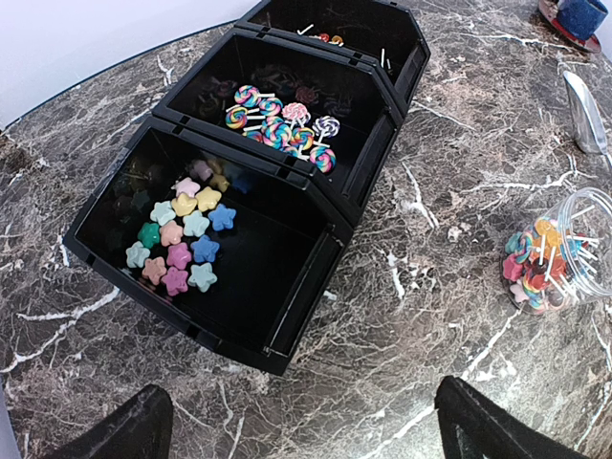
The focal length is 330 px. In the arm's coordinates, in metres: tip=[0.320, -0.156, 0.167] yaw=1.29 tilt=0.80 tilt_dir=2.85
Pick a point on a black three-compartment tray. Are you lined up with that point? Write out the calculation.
Black three-compartment tray: at (298, 212)
Going straight down, the gripper lands at: (301, 375)
Error right in the image ≈ -0.001 m
Error up in the image ≈ 0.118 m
Image right, in the arm's axes = (cos(yaw), sin(yaw)) = (cos(1.29), sin(1.29)) = (0.277, 0.961)
Image up, in the arm's axes = (-sin(yaw), cos(yaw)) = (-0.961, 0.277)
Move = error right · image right + error up · image up = -0.001 · (0.277, 0.961) + 0.118 · (-0.961, 0.277) = (-0.114, 0.032) m
Target = tip + move = (0.320, -0.156) + (-0.114, 0.032) = (0.206, -0.124) m
Distance to move = √((-0.114)² + 0.032²) = 0.118 m
Lined up (within 0.02 m)? 0.118 ≥ 0.02, so no
